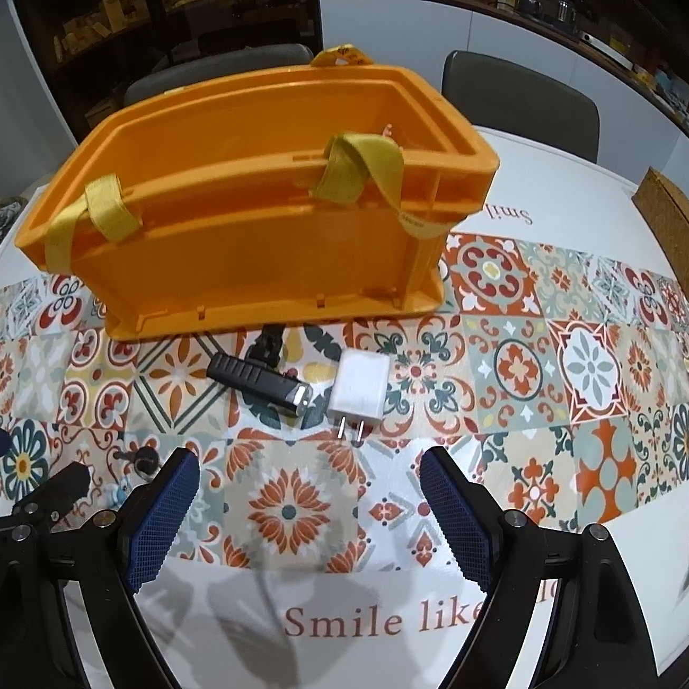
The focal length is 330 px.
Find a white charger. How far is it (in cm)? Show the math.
Position in the image: (358, 395)
Edges: (330, 391), (384, 399)
Apparent span = √((384 - 330)² + (399 - 391)²) = 55 px
True span ≈ 3.6 cm
Depth = focal length × true span / apparent span = 330 × 3.6 / 55 = 21.6 cm
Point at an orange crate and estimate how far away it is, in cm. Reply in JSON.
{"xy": [252, 212], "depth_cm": 15.2}
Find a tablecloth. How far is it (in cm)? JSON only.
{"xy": [384, 620], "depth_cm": 16.8}
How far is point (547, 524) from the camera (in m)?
0.179
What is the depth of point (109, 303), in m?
0.212
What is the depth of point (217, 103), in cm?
21.6
